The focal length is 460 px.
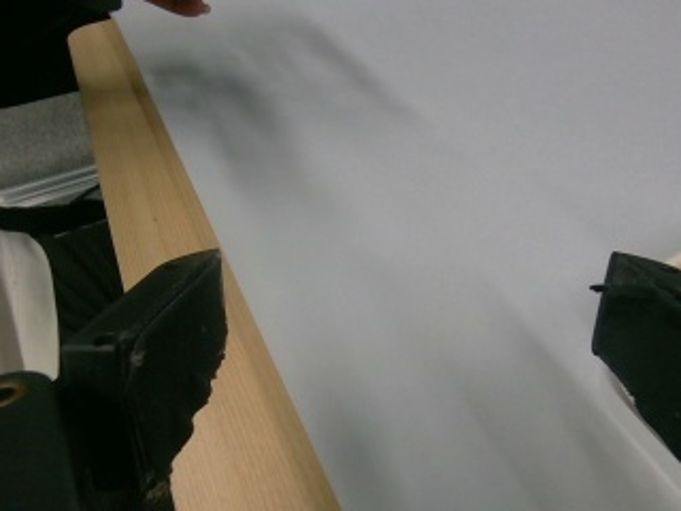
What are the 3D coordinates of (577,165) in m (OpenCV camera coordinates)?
(0.142, -0.054, 0.269)

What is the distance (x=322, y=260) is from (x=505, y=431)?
117 mm

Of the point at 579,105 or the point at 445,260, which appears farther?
the point at 579,105

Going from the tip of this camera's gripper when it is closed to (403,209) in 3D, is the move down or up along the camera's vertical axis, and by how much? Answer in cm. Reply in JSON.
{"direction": "up", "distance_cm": 3.4}

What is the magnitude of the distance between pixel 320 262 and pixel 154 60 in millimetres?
266

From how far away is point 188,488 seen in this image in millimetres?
193

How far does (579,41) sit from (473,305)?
0.276m

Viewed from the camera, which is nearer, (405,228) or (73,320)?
(405,228)

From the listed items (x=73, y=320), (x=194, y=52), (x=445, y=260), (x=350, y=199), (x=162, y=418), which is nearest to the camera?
(x=162, y=418)

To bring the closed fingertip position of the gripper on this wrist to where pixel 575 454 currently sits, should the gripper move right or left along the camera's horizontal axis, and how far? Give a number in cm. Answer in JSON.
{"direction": "right", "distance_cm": 7.5}

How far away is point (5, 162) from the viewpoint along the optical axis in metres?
1.321

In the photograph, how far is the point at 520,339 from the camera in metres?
0.201

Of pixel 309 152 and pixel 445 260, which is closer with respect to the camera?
pixel 445 260

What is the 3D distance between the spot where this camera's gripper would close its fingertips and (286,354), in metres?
0.108

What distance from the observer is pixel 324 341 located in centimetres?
20.9

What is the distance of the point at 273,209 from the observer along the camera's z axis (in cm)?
26.5

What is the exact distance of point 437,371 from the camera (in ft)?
0.640

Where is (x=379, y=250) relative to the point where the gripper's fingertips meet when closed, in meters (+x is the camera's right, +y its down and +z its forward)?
(0.006, -0.011, 0.128)

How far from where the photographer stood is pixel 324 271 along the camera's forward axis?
23.4 centimetres

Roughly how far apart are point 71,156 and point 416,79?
1.278 meters

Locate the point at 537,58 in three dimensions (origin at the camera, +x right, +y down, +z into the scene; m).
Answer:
(0.152, -0.152, 0.347)

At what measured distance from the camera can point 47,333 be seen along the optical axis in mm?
267

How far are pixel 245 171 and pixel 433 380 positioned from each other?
172 millimetres

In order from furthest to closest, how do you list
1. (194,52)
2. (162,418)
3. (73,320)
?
(194,52)
(73,320)
(162,418)

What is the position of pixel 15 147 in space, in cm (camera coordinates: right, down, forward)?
(-92.8, -30.8, 136.1)

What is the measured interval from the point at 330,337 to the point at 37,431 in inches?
6.28

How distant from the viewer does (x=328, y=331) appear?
21.2cm
